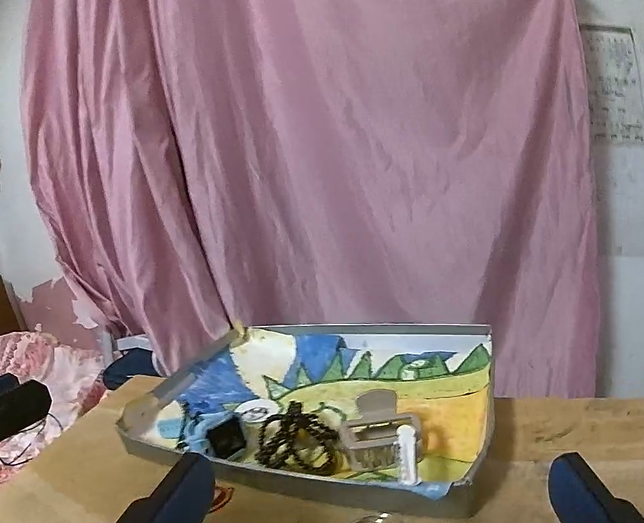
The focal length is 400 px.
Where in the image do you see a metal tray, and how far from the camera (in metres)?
(323, 491), 0.242 metres

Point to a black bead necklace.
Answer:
(292,442)

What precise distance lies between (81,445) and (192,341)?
0.561 meters

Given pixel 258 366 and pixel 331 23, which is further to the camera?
pixel 331 23

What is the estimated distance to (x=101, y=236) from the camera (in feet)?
3.945

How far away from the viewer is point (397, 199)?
0.854 metres

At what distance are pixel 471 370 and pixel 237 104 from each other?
867mm

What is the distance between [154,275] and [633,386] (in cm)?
123.6

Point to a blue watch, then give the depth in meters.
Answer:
(225, 438), 0.310 meters

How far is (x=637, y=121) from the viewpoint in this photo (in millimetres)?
632

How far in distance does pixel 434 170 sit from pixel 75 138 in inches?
48.44

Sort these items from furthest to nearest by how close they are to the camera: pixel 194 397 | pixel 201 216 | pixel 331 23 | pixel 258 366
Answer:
1. pixel 201 216
2. pixel 331 23
3. pixel 258 366
4. pixel 194 397

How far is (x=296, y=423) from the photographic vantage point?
0.311m

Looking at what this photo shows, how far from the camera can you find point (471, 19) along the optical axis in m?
0.663

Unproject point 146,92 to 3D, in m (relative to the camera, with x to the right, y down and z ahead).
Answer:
(-0.478, -0.471, 0.942)

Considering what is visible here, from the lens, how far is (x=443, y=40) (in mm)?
701

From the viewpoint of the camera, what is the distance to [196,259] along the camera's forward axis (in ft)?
3.180

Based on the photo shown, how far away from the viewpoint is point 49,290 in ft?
5.984

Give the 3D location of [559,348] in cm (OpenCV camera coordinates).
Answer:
(51.4, 17.5, 74.6)
